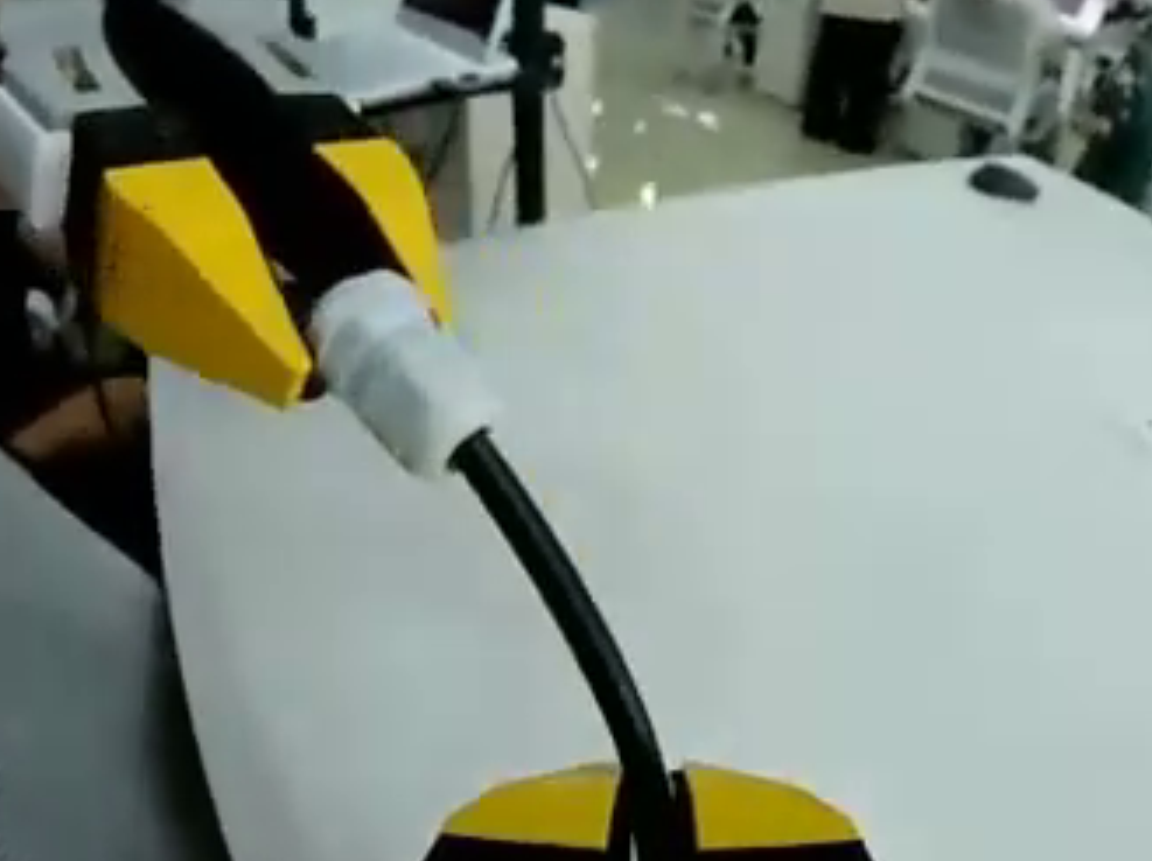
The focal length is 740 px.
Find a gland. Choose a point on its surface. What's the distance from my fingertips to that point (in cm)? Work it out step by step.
Where the fingertips would meet: pixel (645, 745), depth ≈ 12.5 cm
Gland: pixel (386, 372), depth ≈ 10.3 cm
Ahead = object depth - fingertip depth = 10.3 - 12.5 = -2.2 cm
Right of the fingertips ≈ -3.8 cm
Down from the fingertips ≈ -6.7 cm
Total distance = sqrt(ahead^2 + right^2 + down^2) = sqrt((-2.2)^2 + (-3.8)^2 + (-6.7)^2) = 8.0 cm
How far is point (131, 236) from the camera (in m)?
0.097
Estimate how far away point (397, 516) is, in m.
0.360
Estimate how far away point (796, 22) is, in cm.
367.6
